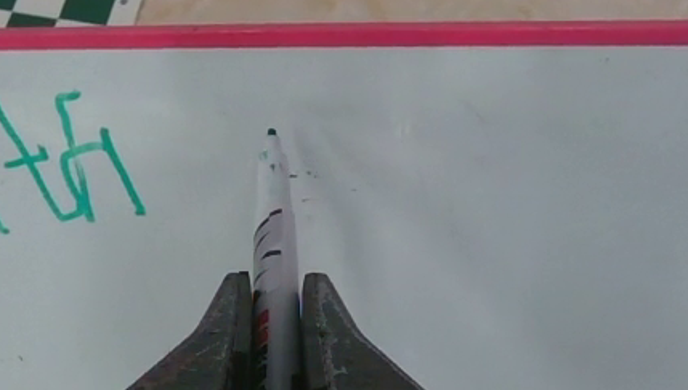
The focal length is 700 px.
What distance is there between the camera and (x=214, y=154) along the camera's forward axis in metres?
0.21

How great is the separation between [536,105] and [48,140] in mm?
149

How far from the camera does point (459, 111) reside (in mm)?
199

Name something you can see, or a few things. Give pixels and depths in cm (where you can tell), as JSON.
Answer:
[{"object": "whiteboard", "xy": [554, 252], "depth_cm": 22.0}, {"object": "marker", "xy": [271, 196]}]

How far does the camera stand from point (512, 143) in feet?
0.66

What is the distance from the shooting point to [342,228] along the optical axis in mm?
226

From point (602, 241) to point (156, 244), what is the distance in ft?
0.47

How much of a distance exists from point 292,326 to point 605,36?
0.12 meters

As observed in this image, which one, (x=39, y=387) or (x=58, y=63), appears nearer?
(x=58, y=63)

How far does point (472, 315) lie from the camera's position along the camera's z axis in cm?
23.8

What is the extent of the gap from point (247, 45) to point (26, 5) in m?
0.35

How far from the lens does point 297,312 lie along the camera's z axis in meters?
0.11

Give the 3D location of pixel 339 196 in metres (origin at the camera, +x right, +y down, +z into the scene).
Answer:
(-0.002, 0.000, 0.219)

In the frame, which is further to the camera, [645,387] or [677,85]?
[645,387]

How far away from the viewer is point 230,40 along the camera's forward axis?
0.20 metres

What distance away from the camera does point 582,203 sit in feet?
0.69

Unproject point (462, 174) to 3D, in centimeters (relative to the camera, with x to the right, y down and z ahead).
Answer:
(3.5, -0.6, 20.9)

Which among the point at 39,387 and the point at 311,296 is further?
the point at 39,387
